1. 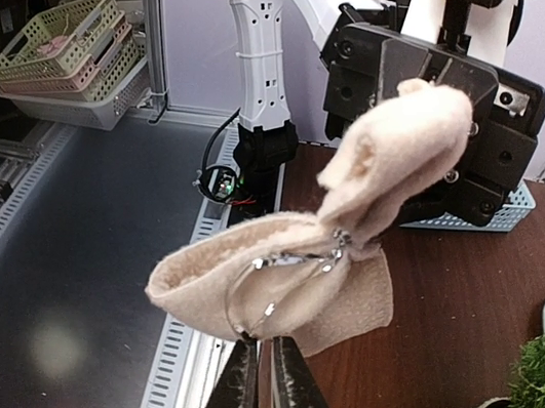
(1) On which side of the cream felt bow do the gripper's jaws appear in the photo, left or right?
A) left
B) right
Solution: A
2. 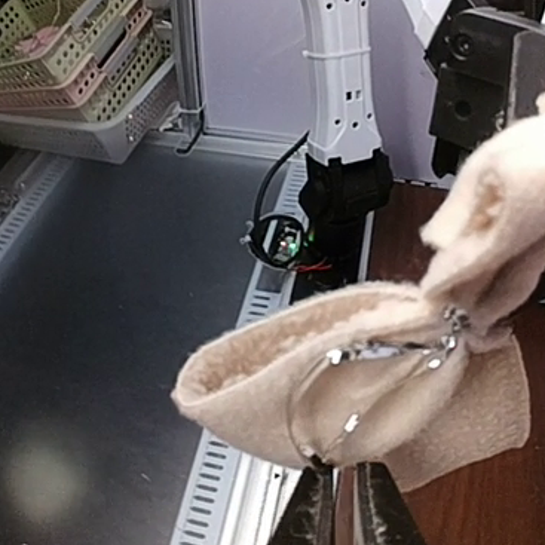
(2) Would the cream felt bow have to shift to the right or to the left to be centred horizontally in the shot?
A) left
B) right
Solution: A
